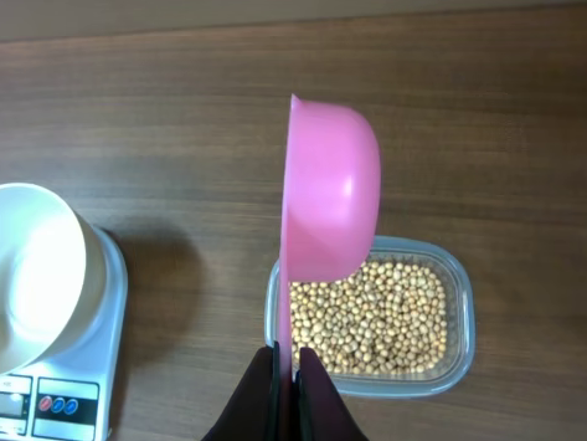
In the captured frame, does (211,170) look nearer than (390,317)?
No

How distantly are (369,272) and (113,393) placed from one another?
0.278 meters

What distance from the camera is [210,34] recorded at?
0.503 metres

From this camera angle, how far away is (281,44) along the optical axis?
0.484 meters

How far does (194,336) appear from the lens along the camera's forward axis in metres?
0.400

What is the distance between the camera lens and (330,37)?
1.566 ft

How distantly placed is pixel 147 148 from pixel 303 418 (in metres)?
0.455

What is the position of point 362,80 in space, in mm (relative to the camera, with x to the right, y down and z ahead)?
(79, -159, 455)

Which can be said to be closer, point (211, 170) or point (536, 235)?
point (536, 235)

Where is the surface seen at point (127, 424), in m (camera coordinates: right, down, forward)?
(-0.161, 0.197, 0.385)

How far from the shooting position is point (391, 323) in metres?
0.340

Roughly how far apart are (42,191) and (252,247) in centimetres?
19.8

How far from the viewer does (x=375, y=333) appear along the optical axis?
1.102ft

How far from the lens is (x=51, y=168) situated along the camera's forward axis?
0.481 meters

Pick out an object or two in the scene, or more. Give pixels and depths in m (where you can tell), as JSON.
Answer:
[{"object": "clear plastic tub", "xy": [461, 350]}, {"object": "white bowl", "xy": [0, 277], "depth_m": 0.398}, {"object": "white scale", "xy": [41, 396], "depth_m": 0.384}, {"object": "pink scoop", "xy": [329, 183], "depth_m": 0.107}, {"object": "tan beans", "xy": [372, 312], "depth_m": 0.342}]

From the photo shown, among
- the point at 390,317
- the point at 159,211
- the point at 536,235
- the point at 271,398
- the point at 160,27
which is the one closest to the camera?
the point at 271,398

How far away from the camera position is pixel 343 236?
0.110 m

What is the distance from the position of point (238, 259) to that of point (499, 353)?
10.19 inches
